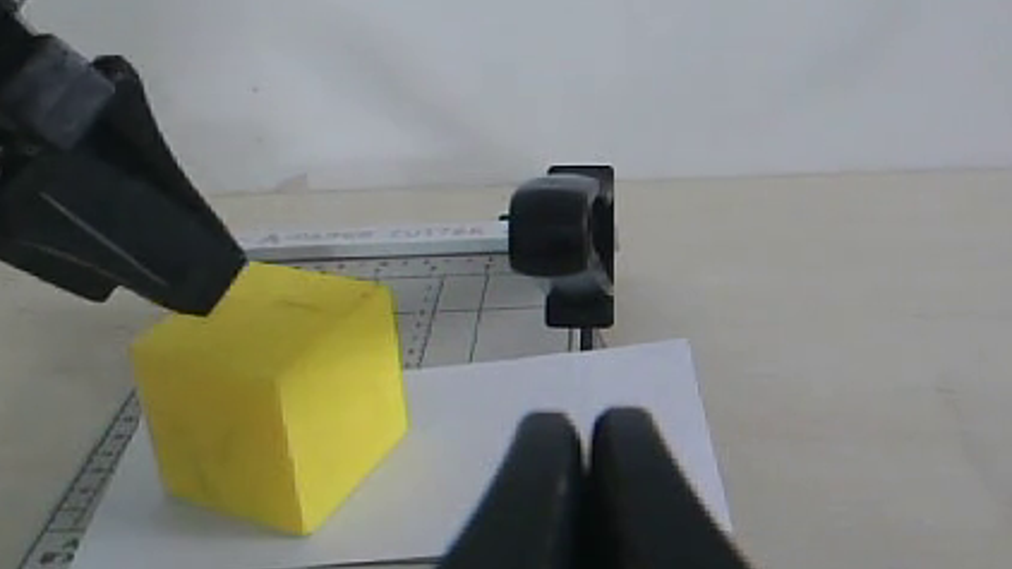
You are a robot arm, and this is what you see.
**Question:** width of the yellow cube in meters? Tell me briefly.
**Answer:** Something like 0.08 m.

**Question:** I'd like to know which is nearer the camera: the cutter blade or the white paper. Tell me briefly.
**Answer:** The cutter blade is closer to the camera.

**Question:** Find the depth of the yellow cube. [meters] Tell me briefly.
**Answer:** Close to 0.36 m.

